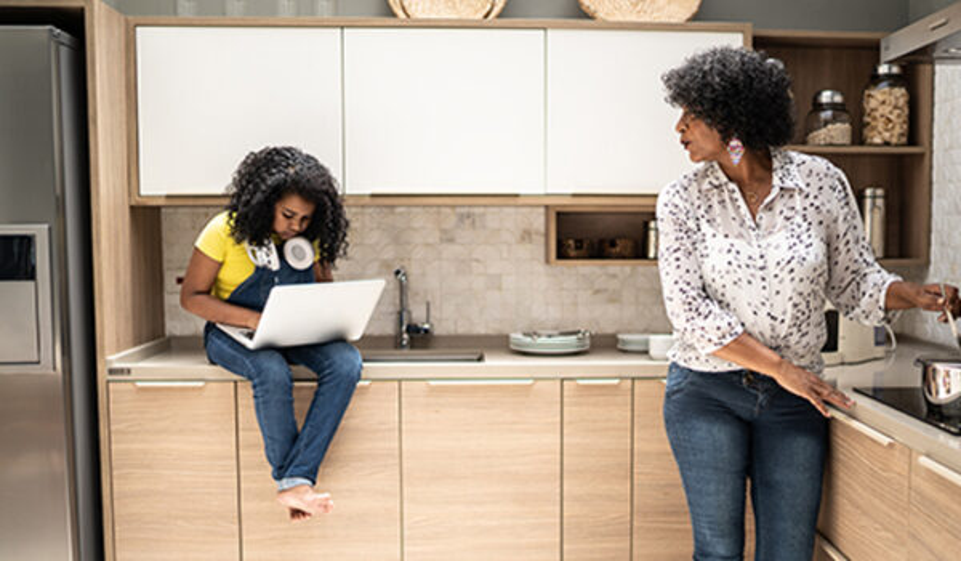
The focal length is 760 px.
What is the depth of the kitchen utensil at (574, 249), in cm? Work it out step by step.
Edges: (557, 248), (596, 249)
True size ≈ 14.4 cm
Size in pixels = sqrt((596 - 557)^2 + (249 - 248)^2) = 39 px
Distance from the camera = focal length * true size / size in pixels = 760 * 14.4 / 39 = 280.6 cm
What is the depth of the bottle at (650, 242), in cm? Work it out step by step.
Edges: (651, 219), (651, 259)
True size ≈ 15.1 cm
Size in pixels = 259 - 219 = 40 px
Distance from the camera = focal length * true size / size in pixels = 760 * 15.1 / 40 = 286.9 cm
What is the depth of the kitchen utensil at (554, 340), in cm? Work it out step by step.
Edges: (508, 344), (591, 342)
True size ≈ 28.9 cm
Size in pixels = sqrt((591 - 508)^2 + (344 - 342)^2) = 83 px
Distance from the camera = focal length * true size / size in pixels = 760 * 28.9 / 83 = 264.6 cm
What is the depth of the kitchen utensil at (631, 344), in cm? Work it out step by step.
Edges: (616, 342), (648, 343)
True size ≈ 11.8 cm
Size in pixels = sqrt((648 - 616)^2 + (343 - 342)^2) = 32 px
Distance from the camera = focal length * true size / size in pixels = 760 * 11.8 / 32 = 280.2 cm
